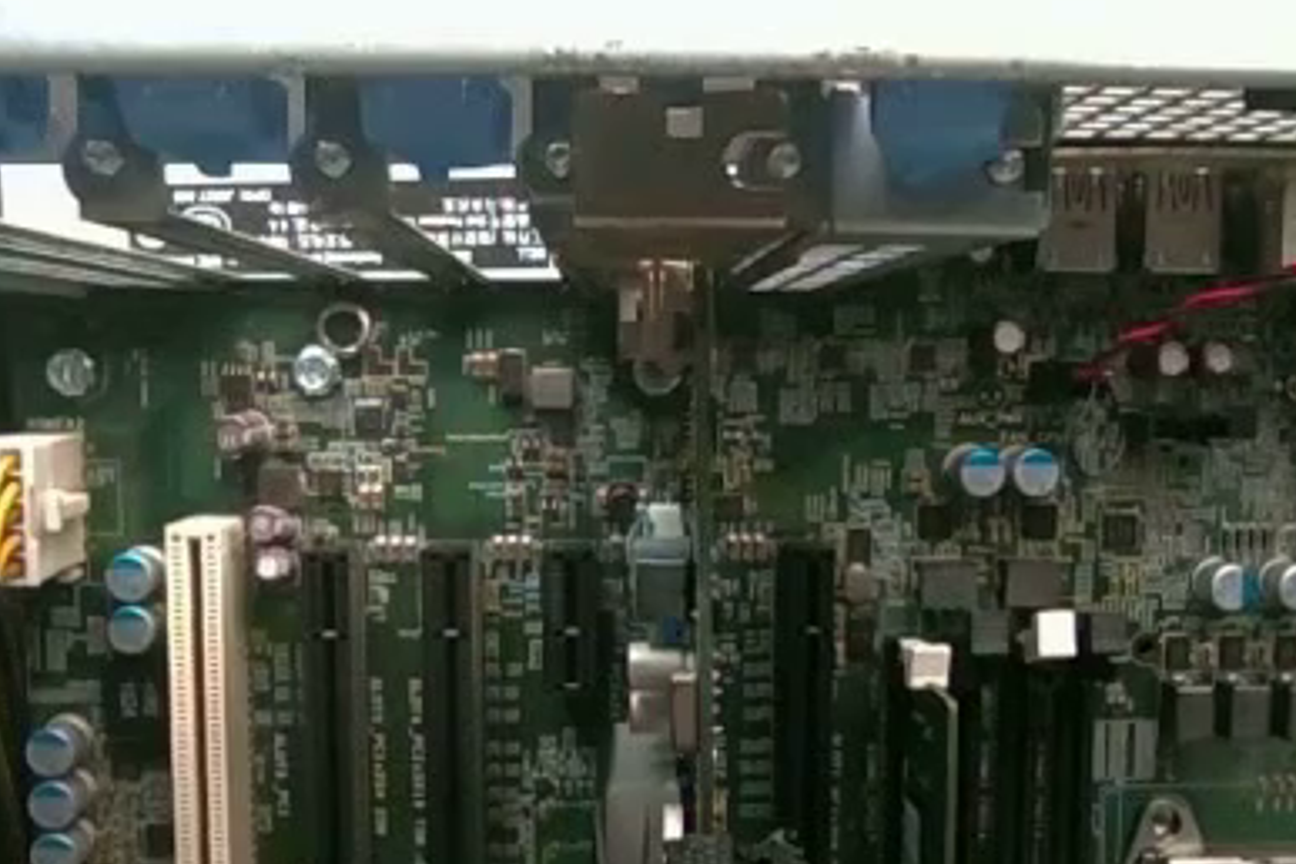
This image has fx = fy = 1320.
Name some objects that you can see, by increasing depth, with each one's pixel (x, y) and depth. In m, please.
1. blue cylindrical capacitor: [135, 574], 0.222 m
2. blue cylindrical capacitor: [51, 805], 0.223 m
3. blue cylindrical capacitor: [61, 745], 0.223 m
4. blue cylindrical capacitor: [1033, 470], 0.226 m

